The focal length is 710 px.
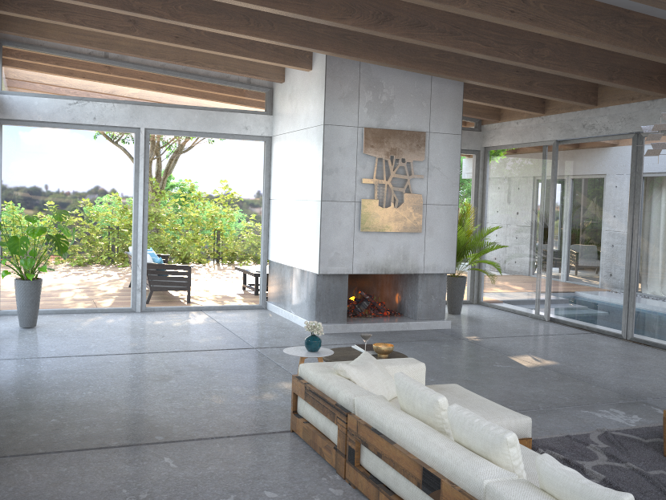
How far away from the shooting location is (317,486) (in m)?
4.28

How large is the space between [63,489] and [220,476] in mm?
908

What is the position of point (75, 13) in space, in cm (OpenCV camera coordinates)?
(-302, -278, 818)

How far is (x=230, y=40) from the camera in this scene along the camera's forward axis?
893 cm

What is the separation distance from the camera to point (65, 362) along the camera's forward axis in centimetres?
708

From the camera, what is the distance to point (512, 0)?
21.2 ft

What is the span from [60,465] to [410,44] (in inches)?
251

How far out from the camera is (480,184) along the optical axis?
12471 mm

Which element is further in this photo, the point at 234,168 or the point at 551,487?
the point at 234,168

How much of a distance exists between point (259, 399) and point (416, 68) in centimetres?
473

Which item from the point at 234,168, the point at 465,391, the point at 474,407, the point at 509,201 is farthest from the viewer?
the point at 509,201

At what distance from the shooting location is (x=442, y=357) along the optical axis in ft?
26.4

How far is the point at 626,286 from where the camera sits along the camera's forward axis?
966cm

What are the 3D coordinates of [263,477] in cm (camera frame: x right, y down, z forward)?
(-43, 139, 437)

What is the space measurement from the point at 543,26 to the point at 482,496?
485cm

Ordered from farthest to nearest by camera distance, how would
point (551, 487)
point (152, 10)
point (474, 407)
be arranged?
point (152, 10)
point (474, 407)
point (551, 487)

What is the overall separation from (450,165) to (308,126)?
2.02 meters

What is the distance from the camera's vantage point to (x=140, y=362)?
7.22 m

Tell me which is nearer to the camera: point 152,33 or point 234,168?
point 152,33

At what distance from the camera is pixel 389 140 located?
9344mm

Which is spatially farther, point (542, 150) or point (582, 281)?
point (542, 150)

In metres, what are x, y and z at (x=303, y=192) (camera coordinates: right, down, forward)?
(-0.40, -0.79, 9.65)

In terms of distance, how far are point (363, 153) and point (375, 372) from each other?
4.71 metres
